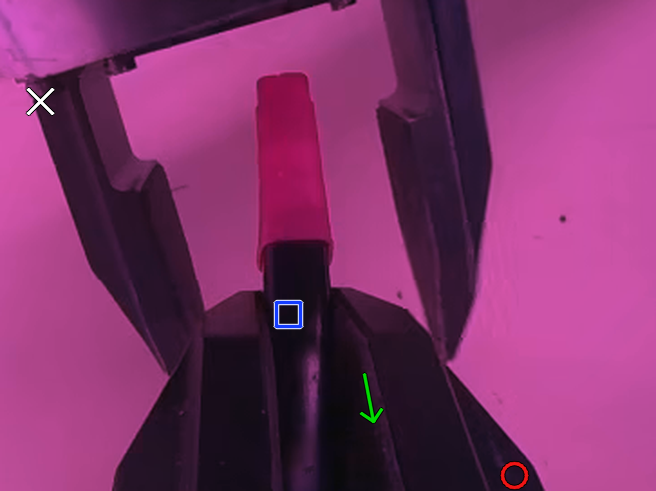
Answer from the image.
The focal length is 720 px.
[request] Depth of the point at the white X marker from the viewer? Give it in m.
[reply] 0.100
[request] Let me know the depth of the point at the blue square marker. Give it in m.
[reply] 0.089
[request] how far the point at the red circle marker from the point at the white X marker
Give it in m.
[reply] 0.079
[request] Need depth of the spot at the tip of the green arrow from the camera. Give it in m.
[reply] 0.070
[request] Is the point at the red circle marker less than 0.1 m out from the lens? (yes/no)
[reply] yes
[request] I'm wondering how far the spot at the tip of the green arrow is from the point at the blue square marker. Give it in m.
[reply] 0.023
